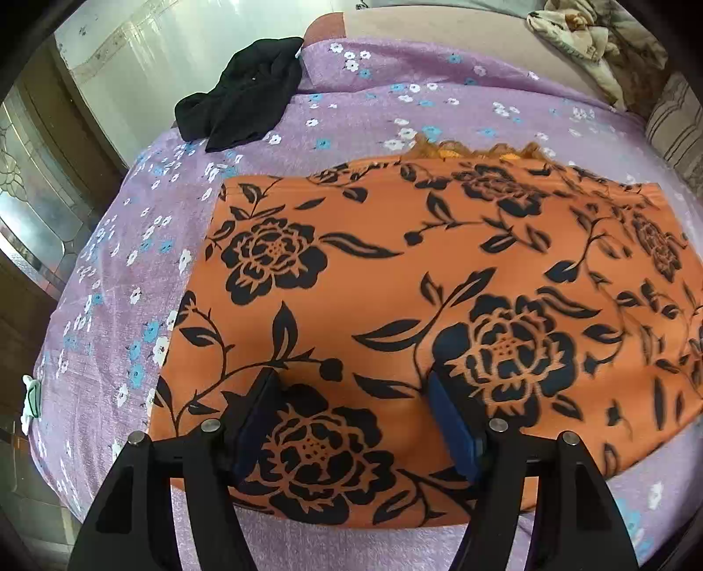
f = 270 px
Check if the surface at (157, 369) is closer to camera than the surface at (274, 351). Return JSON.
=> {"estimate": false}
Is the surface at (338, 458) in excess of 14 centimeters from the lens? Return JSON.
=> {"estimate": false}
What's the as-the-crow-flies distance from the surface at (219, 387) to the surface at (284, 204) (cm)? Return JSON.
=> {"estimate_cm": 14.0}
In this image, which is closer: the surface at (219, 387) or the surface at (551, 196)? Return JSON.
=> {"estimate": "surface at (219, 387)"}
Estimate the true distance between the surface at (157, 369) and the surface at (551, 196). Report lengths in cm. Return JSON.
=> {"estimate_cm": 33.4}
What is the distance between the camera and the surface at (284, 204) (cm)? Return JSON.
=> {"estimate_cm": 19.5}
